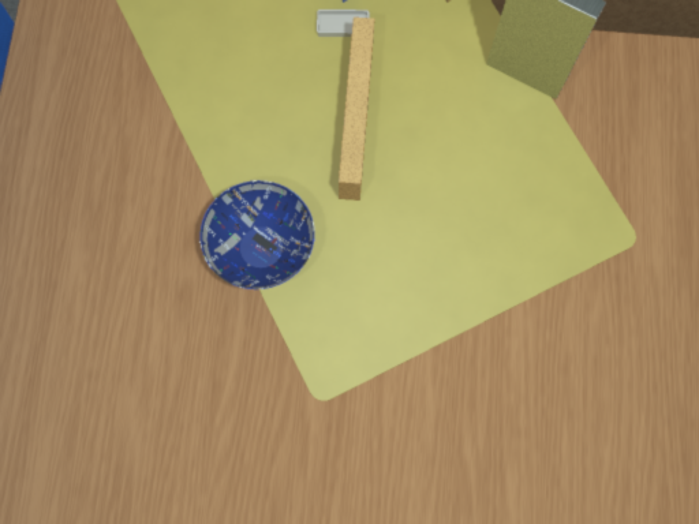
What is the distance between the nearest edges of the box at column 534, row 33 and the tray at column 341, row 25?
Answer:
Approx. 15.7 cm.
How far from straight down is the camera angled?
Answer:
Approx. 16 deg.
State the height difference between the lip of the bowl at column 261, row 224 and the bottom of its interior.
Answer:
Approx. 5.2 cm.
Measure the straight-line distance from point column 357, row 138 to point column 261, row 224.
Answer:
Approx. 15.7 cm.
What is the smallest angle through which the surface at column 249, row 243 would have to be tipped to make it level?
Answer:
Approx. 1 deg.
